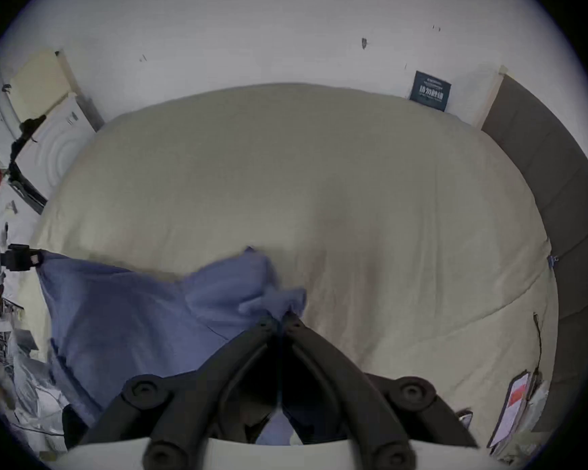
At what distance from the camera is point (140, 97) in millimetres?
626

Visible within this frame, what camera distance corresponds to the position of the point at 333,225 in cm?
27.1

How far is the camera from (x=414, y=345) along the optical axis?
0.623 feet

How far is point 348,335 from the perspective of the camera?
0.205 meters

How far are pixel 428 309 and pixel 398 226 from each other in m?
0.129

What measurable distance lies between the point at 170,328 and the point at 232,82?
2.893ft

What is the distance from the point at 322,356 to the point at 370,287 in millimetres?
187

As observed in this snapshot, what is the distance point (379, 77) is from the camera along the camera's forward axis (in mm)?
525

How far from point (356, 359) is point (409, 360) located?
0.076 meters

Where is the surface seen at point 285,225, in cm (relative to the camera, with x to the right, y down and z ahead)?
(-1.2, -1.4, 27.4)

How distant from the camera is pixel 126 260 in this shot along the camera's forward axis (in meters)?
0.250

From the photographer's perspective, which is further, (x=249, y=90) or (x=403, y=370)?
(x=249, y=90)

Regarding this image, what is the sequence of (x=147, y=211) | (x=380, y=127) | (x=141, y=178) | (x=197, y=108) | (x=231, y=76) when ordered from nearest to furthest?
(x=147, y=211)
(x=141, y=178)
(x=380, y=127)
(x=197, y=108)
(x=231, y=76)

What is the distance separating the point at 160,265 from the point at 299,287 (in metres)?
0.215

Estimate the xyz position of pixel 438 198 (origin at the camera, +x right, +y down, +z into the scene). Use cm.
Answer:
(26.8, -6.4, 28.6)

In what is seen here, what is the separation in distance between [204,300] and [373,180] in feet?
1.034

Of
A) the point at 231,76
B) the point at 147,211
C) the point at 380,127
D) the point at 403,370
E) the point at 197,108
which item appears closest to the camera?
the point at 403,370

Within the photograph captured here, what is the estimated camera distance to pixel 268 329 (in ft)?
0.285

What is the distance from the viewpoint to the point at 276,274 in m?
0.241

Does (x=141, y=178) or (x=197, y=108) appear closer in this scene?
(x=141, y=178)

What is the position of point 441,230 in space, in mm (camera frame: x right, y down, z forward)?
(244, -5, 257)

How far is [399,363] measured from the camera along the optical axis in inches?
7.19

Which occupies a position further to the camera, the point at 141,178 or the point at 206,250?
the point at 141,178
